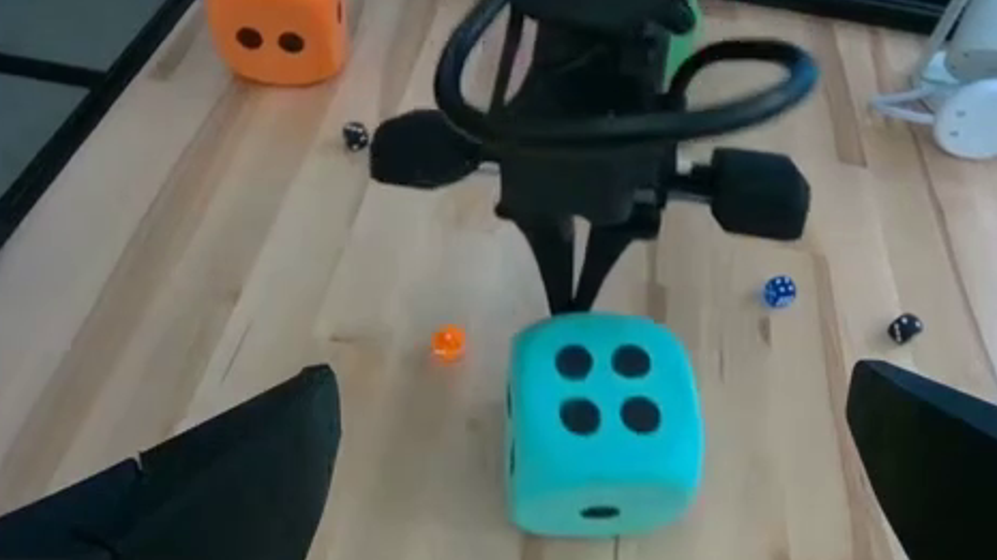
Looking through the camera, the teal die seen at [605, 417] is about 27 centimetres away.
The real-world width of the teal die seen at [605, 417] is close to 8 centimetres.
